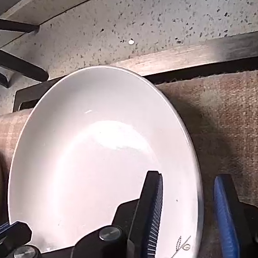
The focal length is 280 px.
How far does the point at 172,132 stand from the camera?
149mm

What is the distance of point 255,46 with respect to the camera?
0.173 m

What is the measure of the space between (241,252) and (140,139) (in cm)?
11.2

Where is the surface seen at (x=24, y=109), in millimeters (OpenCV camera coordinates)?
(-124, -21, 316)

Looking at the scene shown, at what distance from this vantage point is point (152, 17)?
0.241 m

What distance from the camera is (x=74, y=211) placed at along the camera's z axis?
206 mm

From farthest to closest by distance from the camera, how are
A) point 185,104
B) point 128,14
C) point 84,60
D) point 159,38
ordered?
point 84,60, point 128,14, point 159,38, point 185,104

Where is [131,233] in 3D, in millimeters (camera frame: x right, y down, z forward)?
(0, 34, 87)

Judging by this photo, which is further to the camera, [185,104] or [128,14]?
[128,14]

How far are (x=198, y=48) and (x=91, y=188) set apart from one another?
13.1 centimetres

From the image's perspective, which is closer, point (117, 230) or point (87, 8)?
point (117, 230)

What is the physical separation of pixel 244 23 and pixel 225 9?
0.073 ft

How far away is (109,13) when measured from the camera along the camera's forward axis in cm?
28.0

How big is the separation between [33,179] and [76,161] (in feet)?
0.161

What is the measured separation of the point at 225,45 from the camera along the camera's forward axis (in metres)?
0.187

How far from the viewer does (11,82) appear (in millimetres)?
394

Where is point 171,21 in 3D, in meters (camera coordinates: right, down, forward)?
(0.034, -0.092, 0.226)

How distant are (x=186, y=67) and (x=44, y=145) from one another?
13.3 centimetres

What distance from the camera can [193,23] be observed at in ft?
0.695

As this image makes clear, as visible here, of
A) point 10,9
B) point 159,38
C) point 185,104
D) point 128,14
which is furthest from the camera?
point 10,9

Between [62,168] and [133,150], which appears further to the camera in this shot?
[62,168]

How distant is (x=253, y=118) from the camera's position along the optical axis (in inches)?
5.51

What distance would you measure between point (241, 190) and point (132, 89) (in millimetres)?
86
